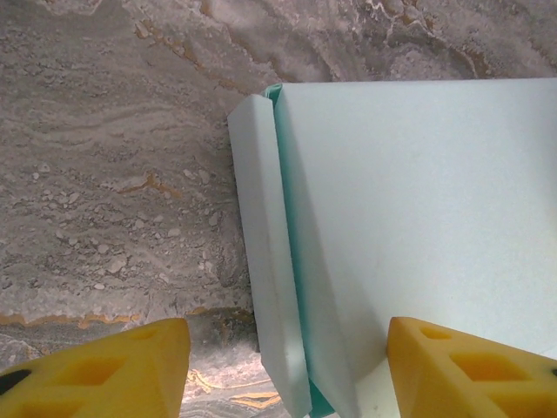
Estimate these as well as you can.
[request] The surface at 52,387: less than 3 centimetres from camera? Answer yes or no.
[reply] No.
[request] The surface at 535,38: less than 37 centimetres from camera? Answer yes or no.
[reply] Yes.
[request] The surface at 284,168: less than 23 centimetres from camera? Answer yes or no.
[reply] Yes.
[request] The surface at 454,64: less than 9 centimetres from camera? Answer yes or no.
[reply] No.
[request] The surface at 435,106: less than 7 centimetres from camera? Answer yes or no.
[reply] No.
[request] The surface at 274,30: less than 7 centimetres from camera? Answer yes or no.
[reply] No.
